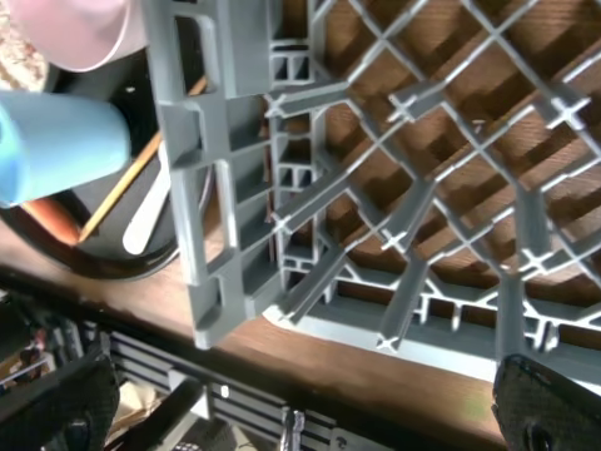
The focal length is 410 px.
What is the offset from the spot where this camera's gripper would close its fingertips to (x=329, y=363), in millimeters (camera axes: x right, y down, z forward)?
(24, 82, 247)

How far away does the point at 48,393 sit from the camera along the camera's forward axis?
0.233 feet

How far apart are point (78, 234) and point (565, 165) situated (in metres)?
0.410

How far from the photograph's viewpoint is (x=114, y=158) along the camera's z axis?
1.042 ft

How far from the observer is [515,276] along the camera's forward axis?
0.231 meters

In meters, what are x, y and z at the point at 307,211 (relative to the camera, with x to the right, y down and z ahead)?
(0.004, -0.007, 0.207)

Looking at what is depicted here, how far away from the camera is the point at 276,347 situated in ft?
1.188

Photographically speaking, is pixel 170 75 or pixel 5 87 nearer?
pixel 170 75

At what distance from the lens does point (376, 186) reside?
26.1cm

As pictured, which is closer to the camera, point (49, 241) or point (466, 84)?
point (466, 84)

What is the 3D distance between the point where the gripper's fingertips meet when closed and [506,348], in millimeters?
122

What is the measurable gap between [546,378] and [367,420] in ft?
0.954

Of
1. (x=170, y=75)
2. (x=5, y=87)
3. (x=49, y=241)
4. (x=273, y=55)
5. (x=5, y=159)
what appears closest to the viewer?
(x=170, y=75)

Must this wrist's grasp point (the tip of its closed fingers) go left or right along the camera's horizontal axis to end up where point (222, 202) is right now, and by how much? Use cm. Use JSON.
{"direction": "left", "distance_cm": 4.8}

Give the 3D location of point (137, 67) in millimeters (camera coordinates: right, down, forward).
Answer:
(-123, -120, 308)

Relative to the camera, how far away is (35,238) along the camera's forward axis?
1.436ft

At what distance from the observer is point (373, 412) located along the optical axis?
0.340 metres

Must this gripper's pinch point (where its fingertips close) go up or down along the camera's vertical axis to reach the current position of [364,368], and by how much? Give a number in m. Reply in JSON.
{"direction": "down", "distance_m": 0.081}

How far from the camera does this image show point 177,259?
375 mm

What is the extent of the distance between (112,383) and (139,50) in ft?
0.904

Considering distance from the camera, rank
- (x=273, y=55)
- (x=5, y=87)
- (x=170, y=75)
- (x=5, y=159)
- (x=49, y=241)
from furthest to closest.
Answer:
(x=49, y=241)
(x=5, y=87)
(x=5, y=159)
(x=273, y=55)
(x=170, y=75)

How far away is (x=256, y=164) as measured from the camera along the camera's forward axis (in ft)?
0.862

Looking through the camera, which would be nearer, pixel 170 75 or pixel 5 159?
pixel 170 75

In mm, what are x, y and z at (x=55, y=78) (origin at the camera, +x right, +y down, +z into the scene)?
(-206, -124, 342)

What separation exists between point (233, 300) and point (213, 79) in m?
0.130

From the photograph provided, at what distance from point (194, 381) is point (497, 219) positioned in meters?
0.317

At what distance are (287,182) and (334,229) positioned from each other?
48 millimetres
